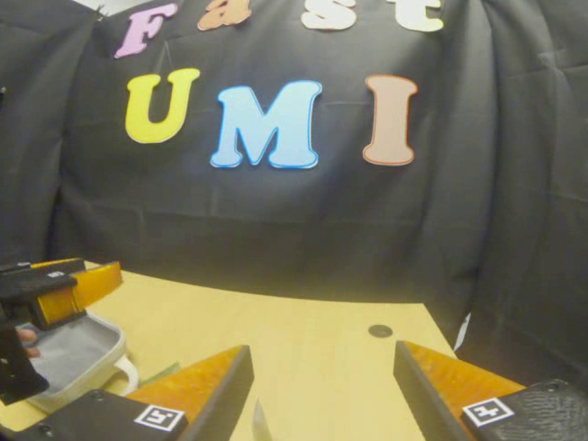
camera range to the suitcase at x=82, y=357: 37.1 cm
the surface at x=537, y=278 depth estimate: 53.5 cm
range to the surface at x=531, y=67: 49.5 cm
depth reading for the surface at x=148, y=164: 86.1 cm
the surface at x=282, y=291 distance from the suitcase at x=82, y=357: 60.3 cm
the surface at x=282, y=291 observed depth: 85.8 cm
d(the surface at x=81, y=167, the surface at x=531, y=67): 151.0 cm
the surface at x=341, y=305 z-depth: 70.2 cm
